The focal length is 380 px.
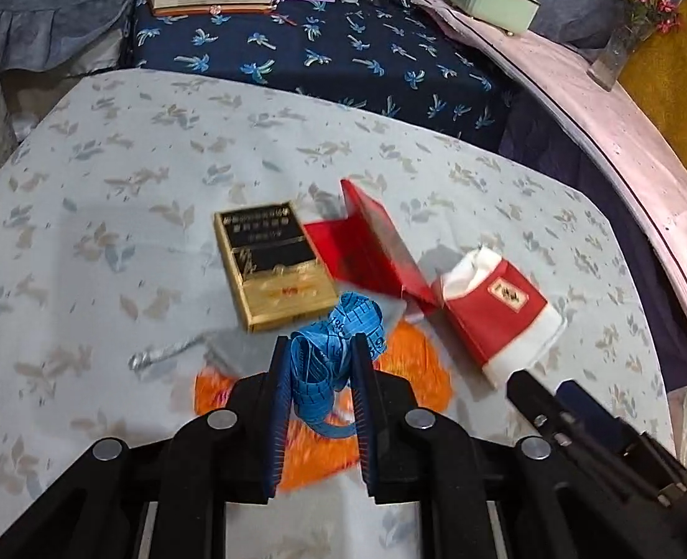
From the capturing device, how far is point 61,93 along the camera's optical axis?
0.576 meters

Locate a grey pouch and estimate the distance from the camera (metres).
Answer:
(232,344), 0.184 metres

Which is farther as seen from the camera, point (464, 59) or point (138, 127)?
point (464, 59)

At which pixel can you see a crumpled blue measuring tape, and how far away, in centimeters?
[333,348], 12.0 centimeters

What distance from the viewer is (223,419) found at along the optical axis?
0.079m

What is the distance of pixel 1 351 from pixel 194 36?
48.1 cm

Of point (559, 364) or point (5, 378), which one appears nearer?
point (5, 378)

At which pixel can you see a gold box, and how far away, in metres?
[273,272], 0.222 metres

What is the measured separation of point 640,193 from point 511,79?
1.200 feet

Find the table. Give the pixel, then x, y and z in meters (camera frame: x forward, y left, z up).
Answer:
(71,216), at (0.219, 0.193, 0.041)

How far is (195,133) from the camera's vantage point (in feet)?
0.974

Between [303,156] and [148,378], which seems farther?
[303,156]

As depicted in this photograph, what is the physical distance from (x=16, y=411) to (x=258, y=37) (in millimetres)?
550

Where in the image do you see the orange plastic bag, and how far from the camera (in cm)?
(419,366), 21.3 cm

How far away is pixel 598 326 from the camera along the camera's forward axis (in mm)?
310

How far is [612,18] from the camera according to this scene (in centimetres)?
78.4

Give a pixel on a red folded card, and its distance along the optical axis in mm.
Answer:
(369, 254), 240 mm

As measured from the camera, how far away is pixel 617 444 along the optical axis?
15.3 cm

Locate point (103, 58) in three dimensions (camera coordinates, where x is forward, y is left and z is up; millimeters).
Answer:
(557, 477, 433)

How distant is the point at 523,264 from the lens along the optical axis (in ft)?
1.046

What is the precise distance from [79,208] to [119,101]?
0.146 m

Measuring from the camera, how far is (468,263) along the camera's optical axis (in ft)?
0.829

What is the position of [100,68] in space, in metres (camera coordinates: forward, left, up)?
(0.573, 0.491, 0.419)
